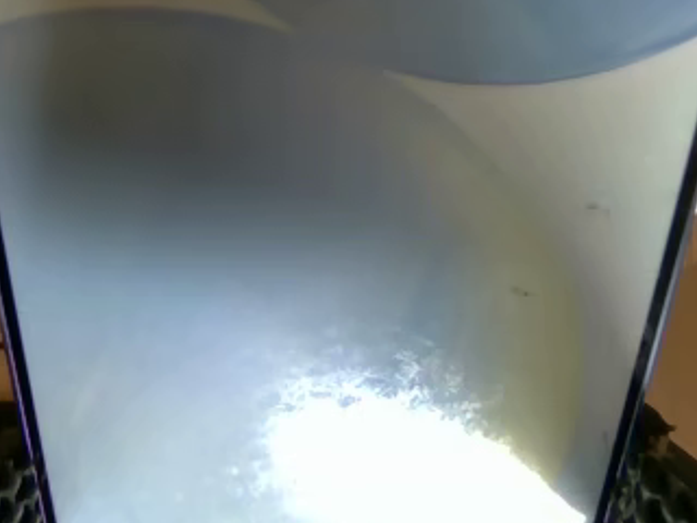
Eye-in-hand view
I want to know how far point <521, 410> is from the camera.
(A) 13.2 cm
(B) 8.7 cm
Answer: B
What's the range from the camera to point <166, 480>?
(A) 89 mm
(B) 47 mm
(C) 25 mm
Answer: A
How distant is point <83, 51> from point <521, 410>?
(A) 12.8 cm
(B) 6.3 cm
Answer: B
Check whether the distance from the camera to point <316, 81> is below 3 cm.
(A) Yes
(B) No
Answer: B
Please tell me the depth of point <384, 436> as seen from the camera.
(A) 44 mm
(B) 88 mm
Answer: B
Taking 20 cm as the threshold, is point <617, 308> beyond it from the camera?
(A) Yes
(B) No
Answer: B
